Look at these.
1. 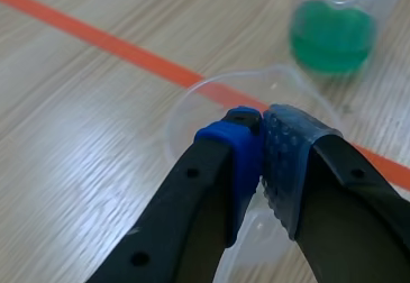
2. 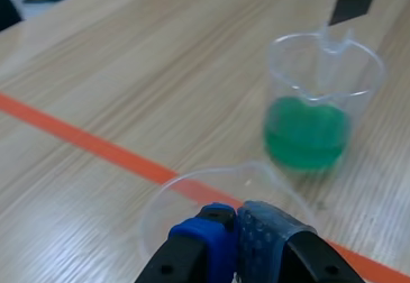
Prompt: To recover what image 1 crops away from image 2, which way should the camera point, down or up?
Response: up

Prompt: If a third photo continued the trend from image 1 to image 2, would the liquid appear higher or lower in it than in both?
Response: lower

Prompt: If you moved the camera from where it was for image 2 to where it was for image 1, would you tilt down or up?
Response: down

